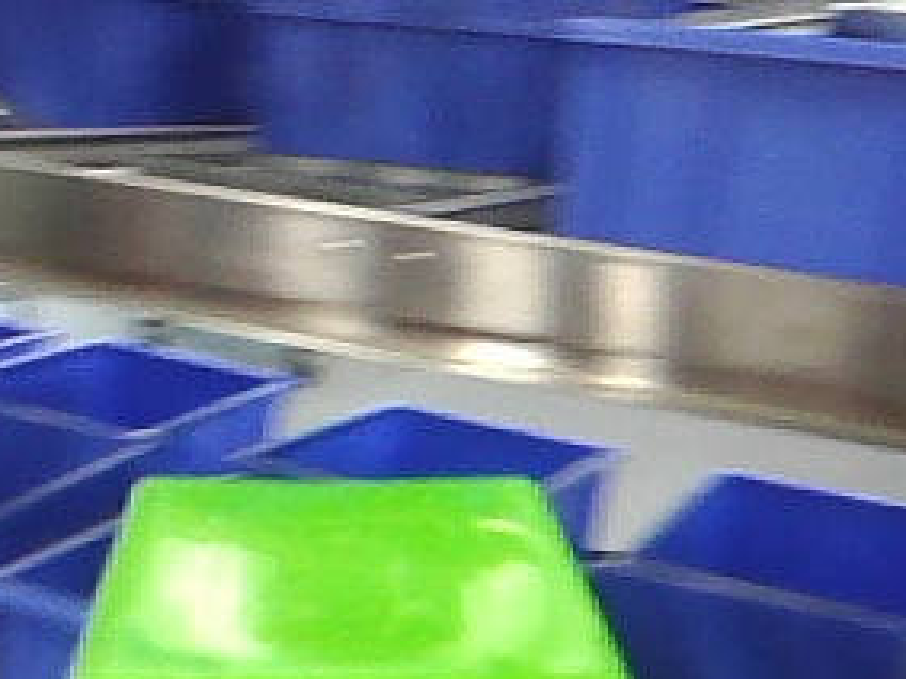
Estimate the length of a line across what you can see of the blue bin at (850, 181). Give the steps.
Real size ≈ 15.6 cm
Edge pixels: (842, 276), (862, 40)
Size in the image = √((862 − 842)² + (276 − 40)²) = 237 px
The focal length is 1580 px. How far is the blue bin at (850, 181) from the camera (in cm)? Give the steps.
Distance = focal length × real size ÷ size in the image = 1580 × 15.6 ÷ 237 = 104.0 cm
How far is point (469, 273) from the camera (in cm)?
98.1
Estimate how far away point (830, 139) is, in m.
0.999
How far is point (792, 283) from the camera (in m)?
1.010
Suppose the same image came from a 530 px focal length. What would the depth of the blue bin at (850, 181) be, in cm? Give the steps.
Distance = focal length × real size ÷ size in the image = 530 × 15.6 ÷ 237 = 34.9 cm
